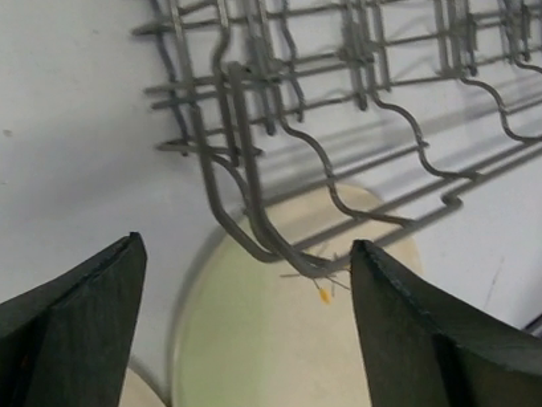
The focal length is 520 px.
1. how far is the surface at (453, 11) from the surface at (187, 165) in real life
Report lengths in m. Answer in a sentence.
I get 0.258 m.
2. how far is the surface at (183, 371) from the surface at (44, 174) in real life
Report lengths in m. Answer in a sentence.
I get 0.134 m.
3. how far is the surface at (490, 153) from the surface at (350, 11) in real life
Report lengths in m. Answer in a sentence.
I get 0.205 m.
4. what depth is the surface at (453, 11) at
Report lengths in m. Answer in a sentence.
I'd estimate 0.403 m.
